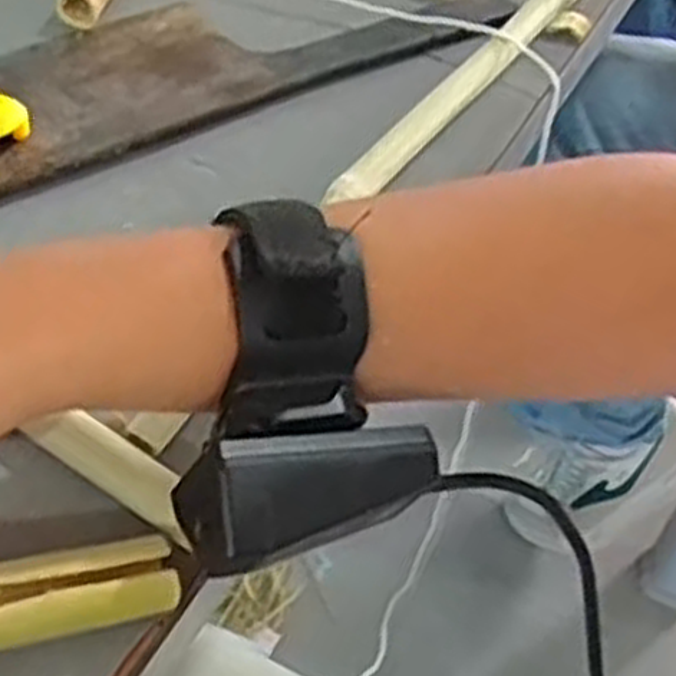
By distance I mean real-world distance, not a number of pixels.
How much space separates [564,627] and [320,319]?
1.035m

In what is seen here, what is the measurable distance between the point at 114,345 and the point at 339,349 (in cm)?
6.4

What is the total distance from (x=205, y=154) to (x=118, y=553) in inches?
7.85

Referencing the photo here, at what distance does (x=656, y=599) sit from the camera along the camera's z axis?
1256 millimetres

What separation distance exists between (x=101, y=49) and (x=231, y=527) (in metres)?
0.295

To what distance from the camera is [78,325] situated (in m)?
0.265

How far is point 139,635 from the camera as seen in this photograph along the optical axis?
1.002 feet

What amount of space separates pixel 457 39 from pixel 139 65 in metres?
0.145

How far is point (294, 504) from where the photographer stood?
0.286 meters

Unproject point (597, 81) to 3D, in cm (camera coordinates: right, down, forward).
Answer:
(20.1, -20.1, 87.9)

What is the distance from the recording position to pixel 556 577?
1.266m

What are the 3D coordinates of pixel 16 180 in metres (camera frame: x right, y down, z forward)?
(-0.127, -0.062, 0.425)

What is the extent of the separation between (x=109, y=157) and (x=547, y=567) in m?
0.951

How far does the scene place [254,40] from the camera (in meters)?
0.539

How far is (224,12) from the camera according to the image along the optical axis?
0.538m

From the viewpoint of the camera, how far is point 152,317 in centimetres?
27.0

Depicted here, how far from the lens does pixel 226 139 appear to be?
454mm

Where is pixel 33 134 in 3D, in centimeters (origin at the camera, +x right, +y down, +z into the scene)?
(-12.5, -8.4, 44.4)
